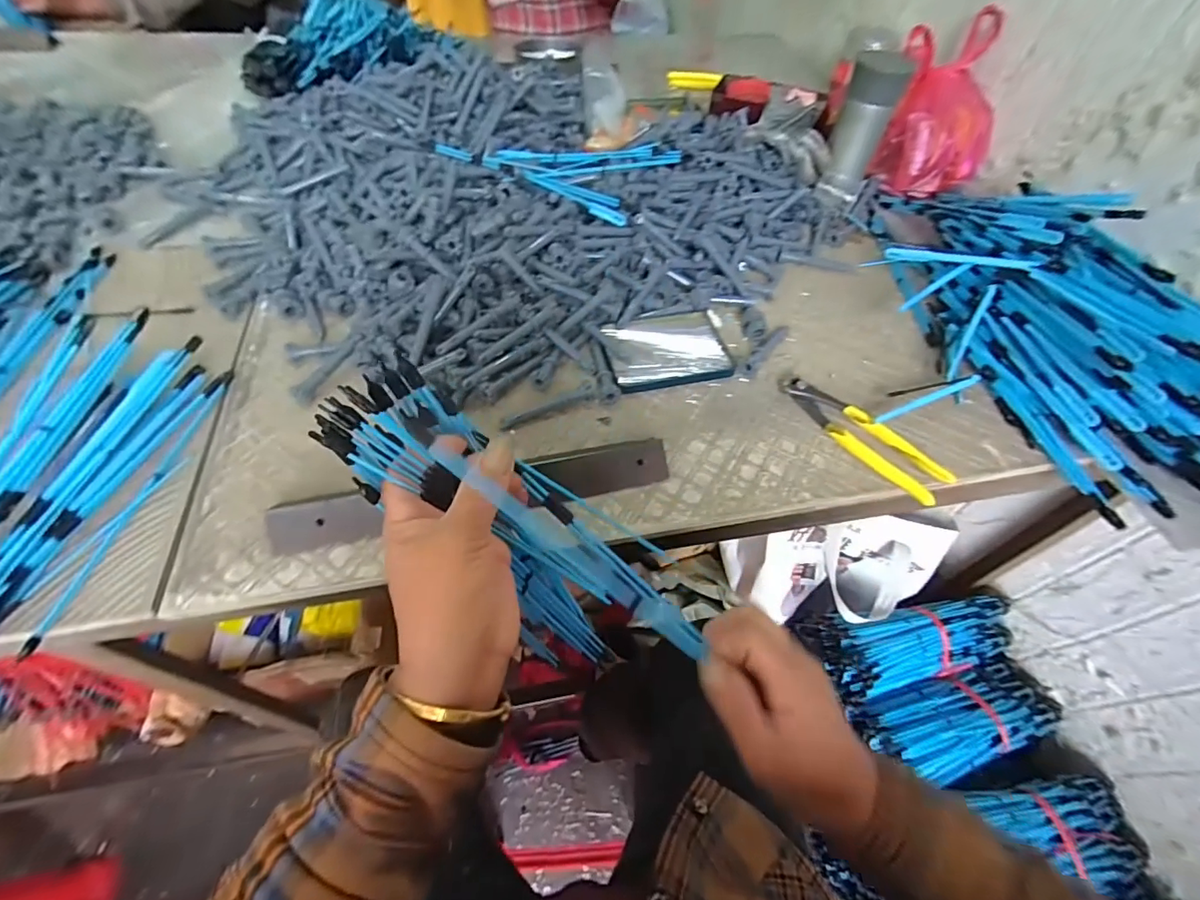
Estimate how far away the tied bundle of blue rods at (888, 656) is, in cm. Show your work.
Opposite edges: (793, 631), (1007, 603)
Physical size parallel to the image plane ~ 32.6 cm
Apparent size = sqrt((1007 - 793)**2 + (631 - 603)**2) = 216 px
Focal length ~ 500 px
Depth = focal length * physical size / apparent size = 500 * 32.6 / 216 = 75.5 cm
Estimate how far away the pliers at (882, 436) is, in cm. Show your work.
Opposite edges: (779, 382), (935, 496)
Physical size parallel to the image plane ~ 18.2 cm
Apparent size = sqrt((935 - 779)**2 + (496 - 382)**2) = 193 px
Depth = focal length * physical size / apparent size = 500 * 18.2 / 193 = 47.2 cm
